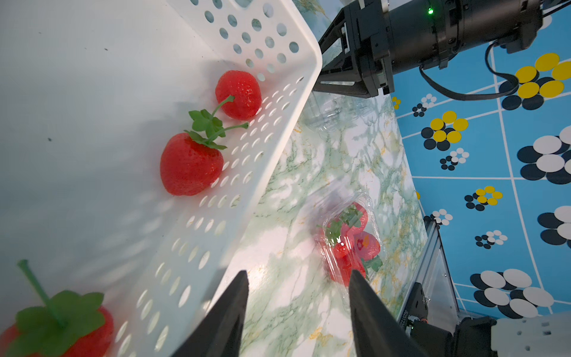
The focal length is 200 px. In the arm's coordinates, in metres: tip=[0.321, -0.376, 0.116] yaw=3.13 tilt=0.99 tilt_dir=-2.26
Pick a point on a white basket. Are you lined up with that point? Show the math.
White basket: at (157, 310)
Where the gripper would land if it went straight down: (212, 256)
Offset right in the image: about -0.044 m
Offset up in the image: about -0.016 m
Image right, in the arm's axes = (cos(yaw), sin(yaw)) = (cos(3.13), sin(3.13)) = (-1.000, 0.012)
Image up, in the arm's axes = (-sin(yaw), cos(yaw)) = (-0.012, -1.000)
Move = offset right * image right + offset up * image up = -0.044 * (-1.000, 0.012) + (-0.016) * (-0.012, -1.000) = (0.044, 0.015) m
Target = tip + move = (0.321, -0.376) + (0.044, 0.015) = (0.365, -0.361) m
Length of the move = sqrt(0.044^2 + 0.015^2) = 0.046 m
Lined up (within 0.02 m)? 0.046 >= 0.02, so no
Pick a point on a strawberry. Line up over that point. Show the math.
Strawberry: at (236, 84)
Where the gripper would land if it went straight down: (212, 256)
Offset right in the image: about -0.006 m, after correcting for the viewing angle (in raw pixels, the point is right of the landing spot)
Offset up in the image: about 0.132 m
Image right, in the arm's axes = (cos(yaw), sin(yaw)) = (cos(3.13), sin(3.13)) = (-1.000, 0.012)
Image up, in the arm's axes = (-sin(yaw), cos(yaw)) = (-0.012, -1.000)
Move = offset right * image right + offset up * image up = -0.006 * (-1.000, 0.012) + 0.132 * (-0.012, -1.000) = (0.004, -0.132) m
Target = tip + move = (0.321, -0.376) + (0.004, -0.132) = (0.325, -0.508) m
Length of the move = sqrt(0.004^2 + (-0.132)^2) = 0.132 m
Lined up before moving (within 0.02 m)? 0.132 >= 0.02, so no
